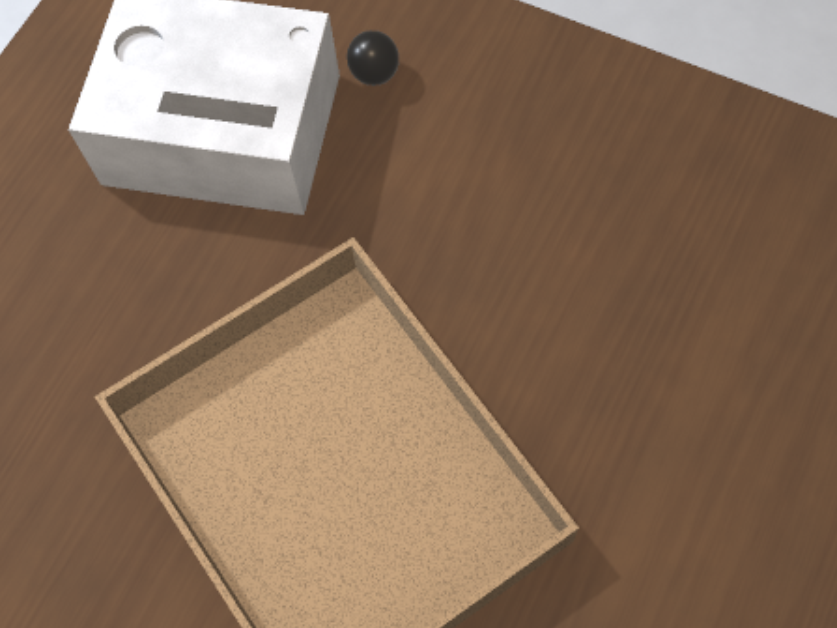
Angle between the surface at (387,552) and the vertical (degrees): 90
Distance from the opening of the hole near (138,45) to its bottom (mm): 7
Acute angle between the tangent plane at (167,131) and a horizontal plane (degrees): 0
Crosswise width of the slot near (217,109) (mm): 18
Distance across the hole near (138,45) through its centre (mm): 35
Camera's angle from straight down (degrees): 26
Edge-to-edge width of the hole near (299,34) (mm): 15
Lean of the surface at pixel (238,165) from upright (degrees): 0
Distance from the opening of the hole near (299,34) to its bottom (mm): 3
